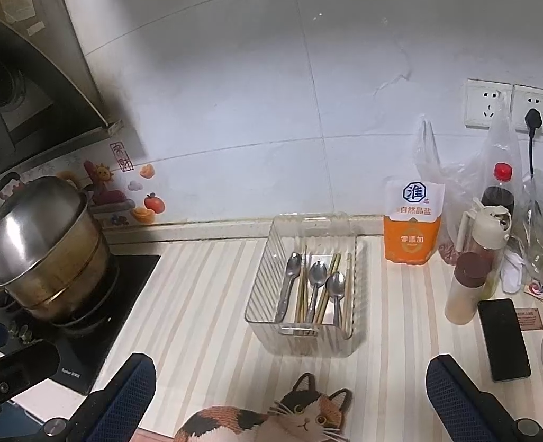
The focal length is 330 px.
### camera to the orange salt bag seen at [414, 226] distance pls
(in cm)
55.7

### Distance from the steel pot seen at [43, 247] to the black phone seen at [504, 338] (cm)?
84.3

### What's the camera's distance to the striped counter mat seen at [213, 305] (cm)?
63.8

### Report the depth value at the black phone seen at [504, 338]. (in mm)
411

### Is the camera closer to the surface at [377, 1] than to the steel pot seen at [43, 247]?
yep

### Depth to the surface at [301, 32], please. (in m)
0.468

